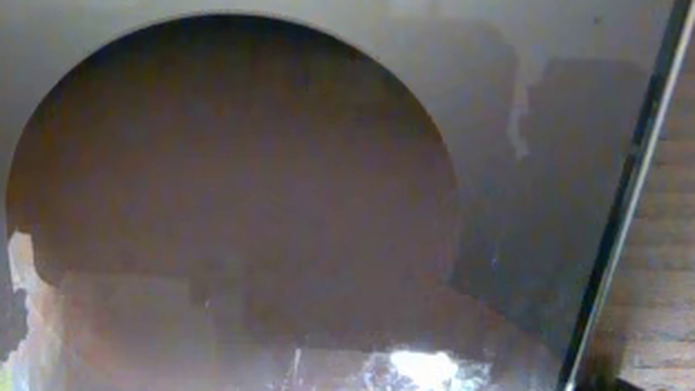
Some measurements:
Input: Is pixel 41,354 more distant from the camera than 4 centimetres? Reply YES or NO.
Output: YES
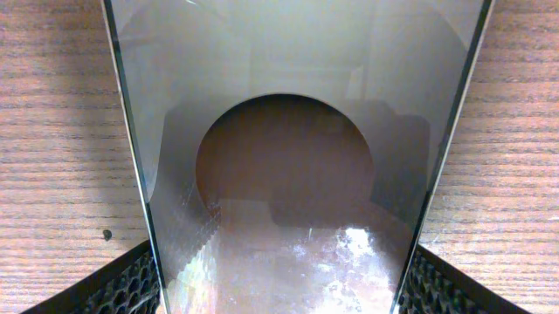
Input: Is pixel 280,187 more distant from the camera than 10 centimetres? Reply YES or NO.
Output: NO
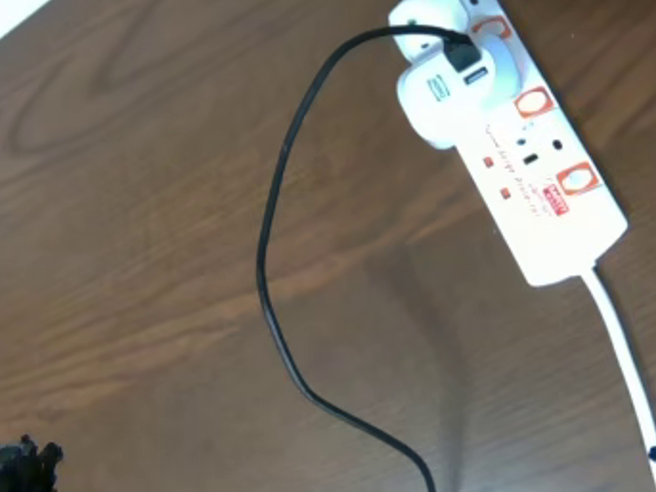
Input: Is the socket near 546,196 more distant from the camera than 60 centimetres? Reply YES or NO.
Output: NO
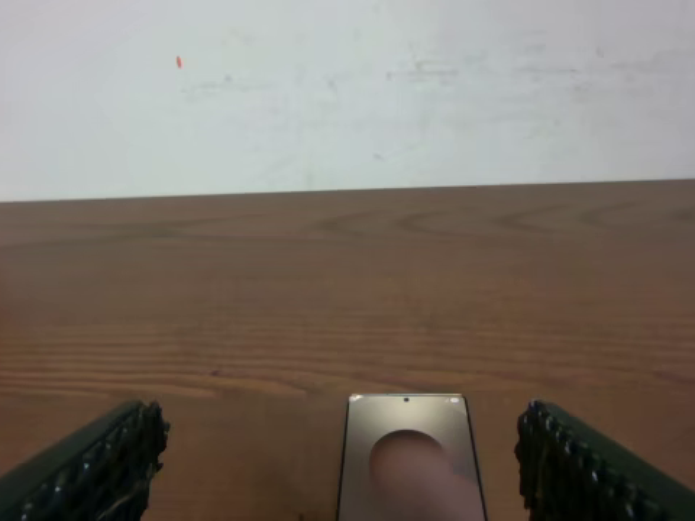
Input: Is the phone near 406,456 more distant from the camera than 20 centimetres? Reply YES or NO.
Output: YES
